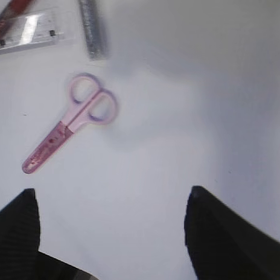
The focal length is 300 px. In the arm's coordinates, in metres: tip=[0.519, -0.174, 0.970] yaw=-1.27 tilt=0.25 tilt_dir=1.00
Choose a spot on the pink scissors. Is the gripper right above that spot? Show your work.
Pink scissors: at (73, 119)
Spot straight below the gripper: (135, 117)
Error right in the picture ≈ -0.062 m
Error up in the picture ≈ -0.004 m
Picture right, in the arm's axes = (cos(yaw), sin(yaw)) = (cos(-1.27), sin(-1.27)) = (0.296, -0.955)
Picture up, in the arm's axes = (-sin(yaw), cos(yaw)) = (0.955, 0.296)
Move = error right × picture right + error up × picture up = -0.062 × (0.296, -0.955) + (-0.004) × (0.955, 0.296) = (-0.022, 0.058) m
Target = tip + move = (0.519, -0.174) + (-0.022, 0.058) = (0.497, -0.116) m
Length of the move = √((-0.022)² + 0.058²) = 0.062 m
Lined up (within 0.02 m)? 0.062 ≥ 0.02, so no
